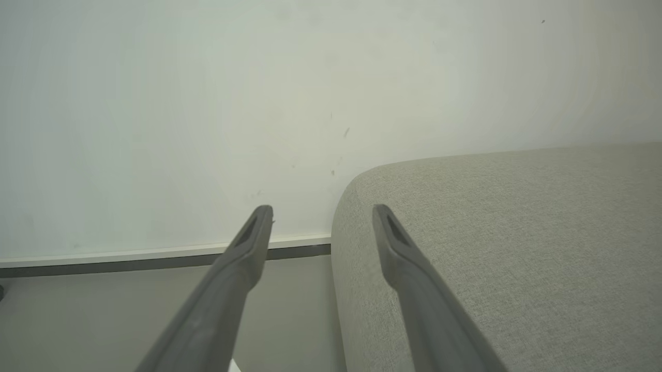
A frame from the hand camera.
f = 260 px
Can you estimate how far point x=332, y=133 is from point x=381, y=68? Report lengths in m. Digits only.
0.151
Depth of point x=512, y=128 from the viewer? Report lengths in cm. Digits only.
54.7
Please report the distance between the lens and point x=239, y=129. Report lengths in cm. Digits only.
49.9
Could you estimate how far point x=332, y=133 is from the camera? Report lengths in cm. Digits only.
52.0
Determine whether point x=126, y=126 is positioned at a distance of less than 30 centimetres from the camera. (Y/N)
N
